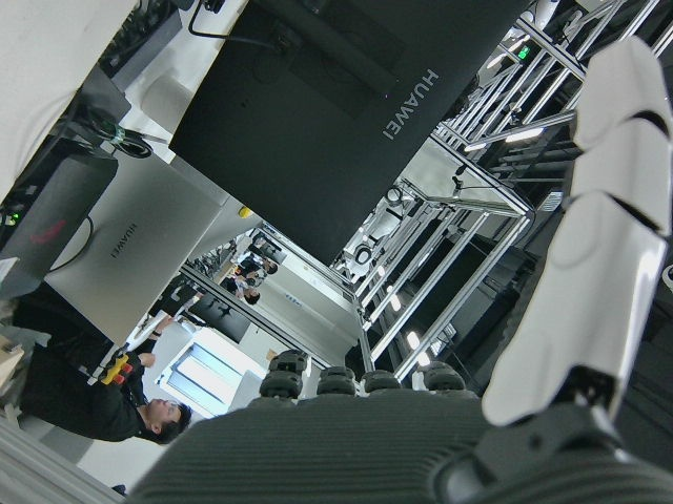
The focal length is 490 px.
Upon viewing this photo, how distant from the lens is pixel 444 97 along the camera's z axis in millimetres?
672

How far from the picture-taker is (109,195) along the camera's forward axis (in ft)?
2.804

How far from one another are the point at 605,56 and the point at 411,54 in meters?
0.593

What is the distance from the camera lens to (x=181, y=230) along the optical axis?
830mm

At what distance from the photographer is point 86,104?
618 millimetres

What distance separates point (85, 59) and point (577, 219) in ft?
1.695

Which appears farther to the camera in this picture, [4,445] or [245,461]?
[4,445]

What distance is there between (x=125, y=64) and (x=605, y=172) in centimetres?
70.5

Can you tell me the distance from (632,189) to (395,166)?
2.040 ft

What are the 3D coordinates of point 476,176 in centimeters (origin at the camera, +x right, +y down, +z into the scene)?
(62.2, -35.3, 219.3)

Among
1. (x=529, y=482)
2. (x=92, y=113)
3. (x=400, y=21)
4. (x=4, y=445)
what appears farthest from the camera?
(x=400, y=21)

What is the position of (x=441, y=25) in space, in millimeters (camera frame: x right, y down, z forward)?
(137, -307, 649)

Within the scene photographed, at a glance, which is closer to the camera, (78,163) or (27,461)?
(27,461)

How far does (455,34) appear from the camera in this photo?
2.131 feet

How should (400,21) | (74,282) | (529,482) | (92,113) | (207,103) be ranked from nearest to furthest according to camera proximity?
(529,482), (92,113), (400,21), (207,103), (74,282)

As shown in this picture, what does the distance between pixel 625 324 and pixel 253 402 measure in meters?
0.094

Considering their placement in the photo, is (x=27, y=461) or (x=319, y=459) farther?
(x=27, y=461)

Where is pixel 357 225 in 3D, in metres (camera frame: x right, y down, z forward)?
(0.028, -0.045, 0.734)

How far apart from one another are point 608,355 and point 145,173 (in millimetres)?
858

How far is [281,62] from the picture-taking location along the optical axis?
687 millimetres

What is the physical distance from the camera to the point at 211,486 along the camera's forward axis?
0.101m

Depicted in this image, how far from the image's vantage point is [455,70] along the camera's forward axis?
662mm

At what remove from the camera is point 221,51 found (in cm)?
69.9
